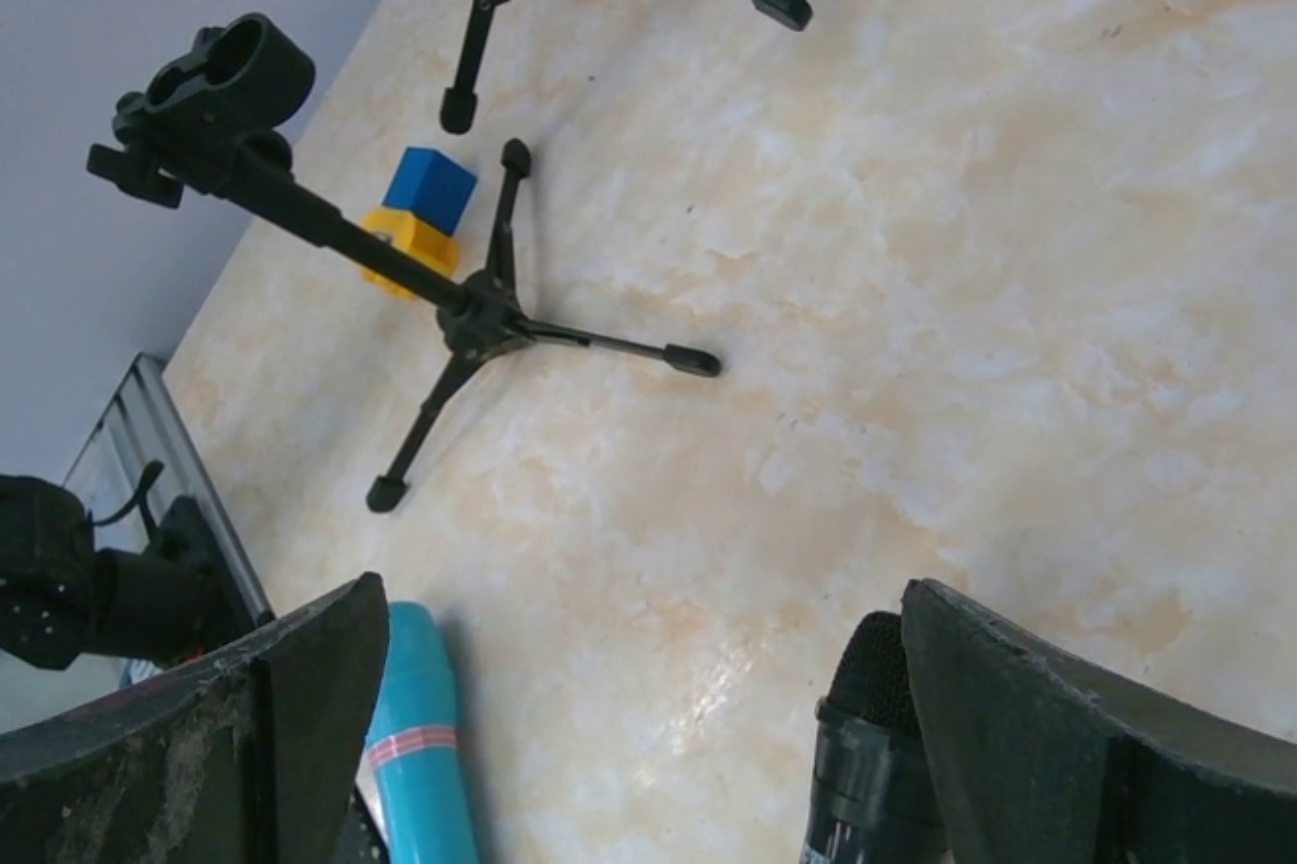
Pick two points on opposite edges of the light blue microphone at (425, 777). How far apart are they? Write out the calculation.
True size: about 3.2 cm
Endpoints: (379, 785), (459, 772)
Size in pixels = sqrt((459 - 379)^2 + (785 - 772)^2) = 81 px
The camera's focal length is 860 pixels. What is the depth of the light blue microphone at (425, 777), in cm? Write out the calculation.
Depth = focal length * true size / size in pixels = 860 * 3.2 / 81 = 34.0 cm
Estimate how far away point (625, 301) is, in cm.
39.8
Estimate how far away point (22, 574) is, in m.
0.425
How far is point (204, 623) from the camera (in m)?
0.516
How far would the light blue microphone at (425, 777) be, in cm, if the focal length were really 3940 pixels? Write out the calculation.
Depth = focal length * true size / size in pixels = 3940 * 3.2 / 81 = 155.7 cm
